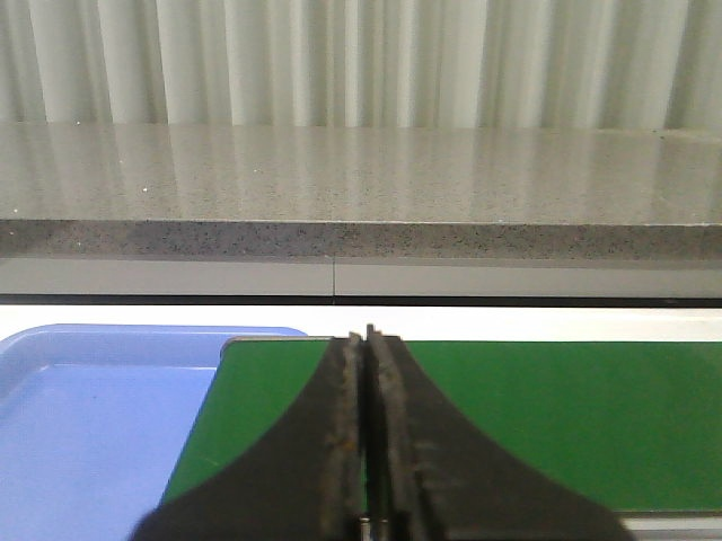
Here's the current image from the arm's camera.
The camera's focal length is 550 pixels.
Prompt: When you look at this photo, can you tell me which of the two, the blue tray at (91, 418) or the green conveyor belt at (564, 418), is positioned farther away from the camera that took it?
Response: the blue tray

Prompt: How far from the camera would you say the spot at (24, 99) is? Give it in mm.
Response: around 1090 millimetres

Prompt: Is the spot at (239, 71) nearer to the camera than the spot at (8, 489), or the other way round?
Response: the spot at (8, 489)

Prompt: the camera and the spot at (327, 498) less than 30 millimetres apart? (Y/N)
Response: N

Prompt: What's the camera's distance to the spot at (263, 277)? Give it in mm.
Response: around 589 millimetres

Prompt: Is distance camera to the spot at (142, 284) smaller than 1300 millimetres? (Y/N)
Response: Y

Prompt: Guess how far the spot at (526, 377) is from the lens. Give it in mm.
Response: around 353 millimetres

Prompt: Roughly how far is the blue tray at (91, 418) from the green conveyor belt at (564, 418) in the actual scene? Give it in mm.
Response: around 332 millimetres

